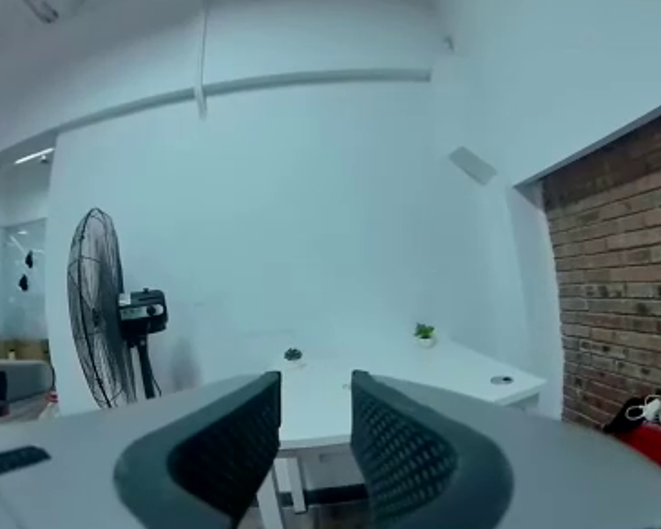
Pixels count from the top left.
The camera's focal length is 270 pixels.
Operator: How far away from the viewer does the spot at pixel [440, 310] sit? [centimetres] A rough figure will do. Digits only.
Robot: 119
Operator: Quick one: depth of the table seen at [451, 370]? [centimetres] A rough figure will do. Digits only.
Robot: 83
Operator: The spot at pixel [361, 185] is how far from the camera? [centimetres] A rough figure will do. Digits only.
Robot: 119
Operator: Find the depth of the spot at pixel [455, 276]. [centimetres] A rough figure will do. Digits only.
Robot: 120
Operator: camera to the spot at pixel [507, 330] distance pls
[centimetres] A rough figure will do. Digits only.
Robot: 115
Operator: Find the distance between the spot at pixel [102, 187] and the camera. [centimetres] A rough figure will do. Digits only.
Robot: 109
